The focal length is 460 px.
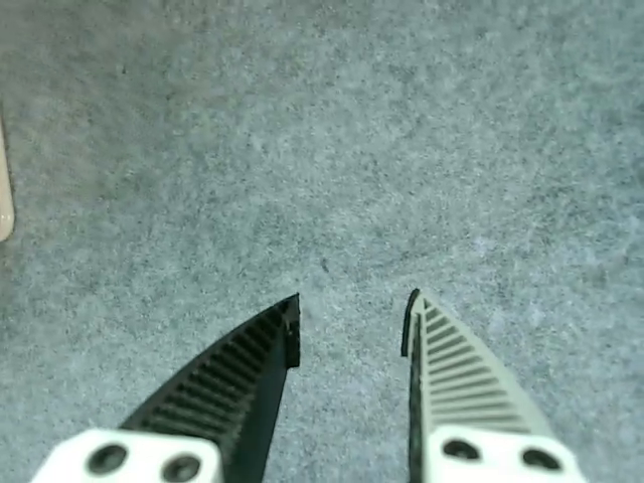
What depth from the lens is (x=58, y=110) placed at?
0.833ft

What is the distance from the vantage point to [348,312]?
0.217 metres

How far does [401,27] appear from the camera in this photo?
0.660 ft

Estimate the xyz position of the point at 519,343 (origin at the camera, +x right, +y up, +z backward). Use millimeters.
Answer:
(86, -45, -193)

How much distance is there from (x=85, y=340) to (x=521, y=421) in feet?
0.812

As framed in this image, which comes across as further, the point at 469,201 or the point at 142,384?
the point at 142,384

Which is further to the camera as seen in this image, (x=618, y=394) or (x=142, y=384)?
(x=142, y=384)

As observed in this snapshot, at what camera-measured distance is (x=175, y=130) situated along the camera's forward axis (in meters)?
0.234

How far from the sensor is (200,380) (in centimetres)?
9.5

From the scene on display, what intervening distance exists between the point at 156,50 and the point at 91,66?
4.2 centimetres

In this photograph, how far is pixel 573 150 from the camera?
0.600 feet

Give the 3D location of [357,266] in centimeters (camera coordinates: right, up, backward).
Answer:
(2.0, -1.4, -21.3)

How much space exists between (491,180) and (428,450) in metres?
0.143

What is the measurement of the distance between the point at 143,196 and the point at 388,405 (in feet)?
0.532

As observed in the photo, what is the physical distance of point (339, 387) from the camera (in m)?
0.221

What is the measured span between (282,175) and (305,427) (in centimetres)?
12.5

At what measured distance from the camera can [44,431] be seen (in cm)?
27.8

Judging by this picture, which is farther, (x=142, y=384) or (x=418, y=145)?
(x=142, y=384)

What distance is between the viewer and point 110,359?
0.258 m

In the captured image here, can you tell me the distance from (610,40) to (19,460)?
1.266 feet

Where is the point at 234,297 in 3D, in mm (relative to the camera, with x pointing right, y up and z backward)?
(-40, -31, -234)
